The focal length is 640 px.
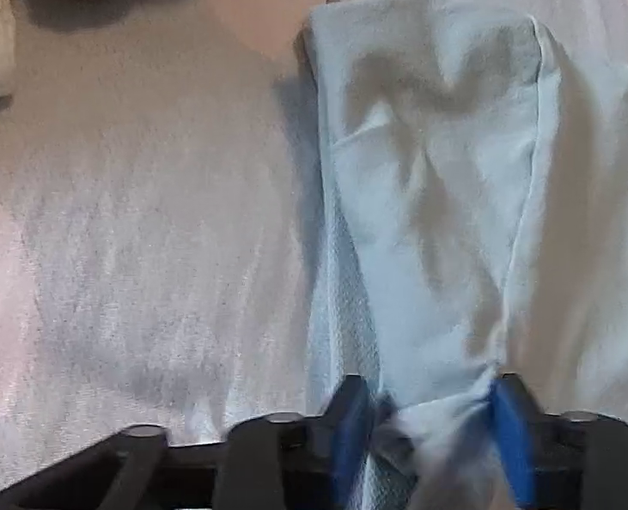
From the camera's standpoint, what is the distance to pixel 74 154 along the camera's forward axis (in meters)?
0.184

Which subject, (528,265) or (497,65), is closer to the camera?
(528,265)

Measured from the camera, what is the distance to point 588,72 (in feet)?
0.798

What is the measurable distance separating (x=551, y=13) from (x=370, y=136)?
186mm

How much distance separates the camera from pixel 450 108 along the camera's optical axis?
20.6 centimetres

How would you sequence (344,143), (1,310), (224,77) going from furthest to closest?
(224,77) → (344,143) → (1,310)

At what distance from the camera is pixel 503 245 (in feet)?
0.571

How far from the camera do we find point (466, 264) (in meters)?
0.162

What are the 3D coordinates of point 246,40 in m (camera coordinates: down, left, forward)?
(-0.077, 0.026, 0.222)

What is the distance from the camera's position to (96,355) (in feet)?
0.550

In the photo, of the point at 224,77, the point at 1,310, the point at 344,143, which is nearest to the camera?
the point at 1,310

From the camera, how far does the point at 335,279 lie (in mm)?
189

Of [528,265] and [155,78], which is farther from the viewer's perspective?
[155,78]

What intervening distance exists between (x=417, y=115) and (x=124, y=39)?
0.338 ft

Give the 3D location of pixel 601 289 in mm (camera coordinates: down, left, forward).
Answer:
(13, -102, 211)

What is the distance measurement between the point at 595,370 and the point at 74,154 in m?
0.178

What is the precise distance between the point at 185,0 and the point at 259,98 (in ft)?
0.159

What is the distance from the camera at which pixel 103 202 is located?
18.2 centimetres

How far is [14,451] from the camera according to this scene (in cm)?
15.0

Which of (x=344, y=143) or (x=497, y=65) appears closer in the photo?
(x=344, y=143)

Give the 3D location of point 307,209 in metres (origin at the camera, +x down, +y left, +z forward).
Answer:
(-0.015, 0.002, 0.208)

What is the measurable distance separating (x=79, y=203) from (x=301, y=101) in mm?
87

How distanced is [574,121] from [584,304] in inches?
2.76
